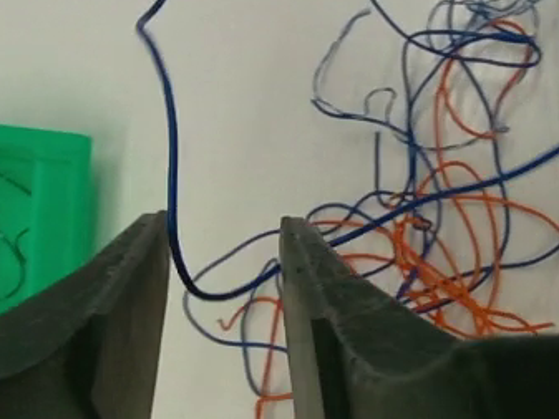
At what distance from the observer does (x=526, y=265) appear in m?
0.281

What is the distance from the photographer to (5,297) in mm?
375

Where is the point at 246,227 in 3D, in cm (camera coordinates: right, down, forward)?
(-1.7, 0.9, 32.9)

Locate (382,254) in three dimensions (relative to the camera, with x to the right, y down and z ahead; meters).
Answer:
(0.047, 0.020, 0.304)

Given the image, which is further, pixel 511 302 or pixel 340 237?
pixel 340 237

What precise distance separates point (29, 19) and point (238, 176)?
17.9cm

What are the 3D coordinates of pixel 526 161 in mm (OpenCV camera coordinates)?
(106, -21, 283)

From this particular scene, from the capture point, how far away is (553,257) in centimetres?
27.8

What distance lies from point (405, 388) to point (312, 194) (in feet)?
0.909

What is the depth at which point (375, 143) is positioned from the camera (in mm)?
307

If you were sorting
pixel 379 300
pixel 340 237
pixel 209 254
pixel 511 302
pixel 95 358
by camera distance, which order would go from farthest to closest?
pixel 209 254, pixel 340 237, pixel 511 302, pixel 379 300, pixel 95 358

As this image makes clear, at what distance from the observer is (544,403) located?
33mm

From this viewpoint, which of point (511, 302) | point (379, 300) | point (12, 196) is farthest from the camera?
point (12, 196)

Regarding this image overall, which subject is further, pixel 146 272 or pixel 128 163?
pixel 128 163

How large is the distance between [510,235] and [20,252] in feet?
0.875

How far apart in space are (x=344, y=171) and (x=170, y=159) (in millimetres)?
94

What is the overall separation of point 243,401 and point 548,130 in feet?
0.622

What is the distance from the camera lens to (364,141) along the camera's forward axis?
1.016ft

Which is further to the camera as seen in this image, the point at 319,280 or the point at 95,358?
the point at 319,280

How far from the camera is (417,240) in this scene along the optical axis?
0.298 metres

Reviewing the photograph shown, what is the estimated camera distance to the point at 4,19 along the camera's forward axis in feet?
1.305

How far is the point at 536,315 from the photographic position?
0.915 ft

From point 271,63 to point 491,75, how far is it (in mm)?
108
